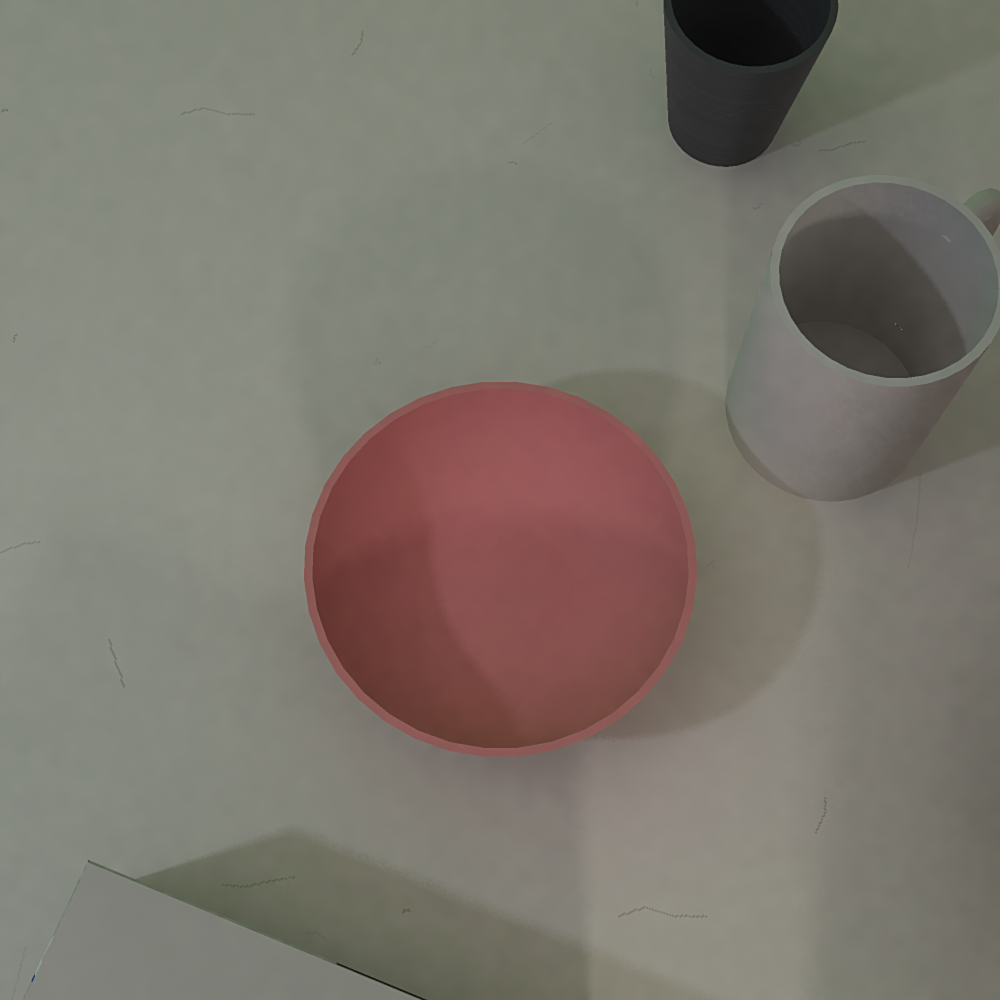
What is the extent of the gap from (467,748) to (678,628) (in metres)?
0.085

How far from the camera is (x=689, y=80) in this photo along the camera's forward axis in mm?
607

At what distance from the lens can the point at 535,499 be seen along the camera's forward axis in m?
0.606

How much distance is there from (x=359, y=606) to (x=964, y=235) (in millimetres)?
252

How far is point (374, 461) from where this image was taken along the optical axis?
58.3cm

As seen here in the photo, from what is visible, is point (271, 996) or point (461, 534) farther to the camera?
point (461, 534)

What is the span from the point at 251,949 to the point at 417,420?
19.9 cm

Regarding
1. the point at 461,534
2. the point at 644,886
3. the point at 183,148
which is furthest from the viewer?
the point at 183,148

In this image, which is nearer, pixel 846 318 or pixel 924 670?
pixel 924 670

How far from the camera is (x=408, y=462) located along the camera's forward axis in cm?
59.3

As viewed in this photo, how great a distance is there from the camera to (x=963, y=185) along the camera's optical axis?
660 mm

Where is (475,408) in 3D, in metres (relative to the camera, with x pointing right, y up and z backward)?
(-0.009, 0.034, -0.589)

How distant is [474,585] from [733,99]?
8.35 inches

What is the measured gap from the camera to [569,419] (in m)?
0.587

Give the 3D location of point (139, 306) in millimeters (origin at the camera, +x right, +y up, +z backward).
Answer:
(-148, 79, -641)

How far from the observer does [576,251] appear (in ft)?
2.131

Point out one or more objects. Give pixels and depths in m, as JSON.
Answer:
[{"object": "cup", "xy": [733, 96], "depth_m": 0.602}, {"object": "mug", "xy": [870, 313], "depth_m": 0.618}]

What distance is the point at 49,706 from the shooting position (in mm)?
585
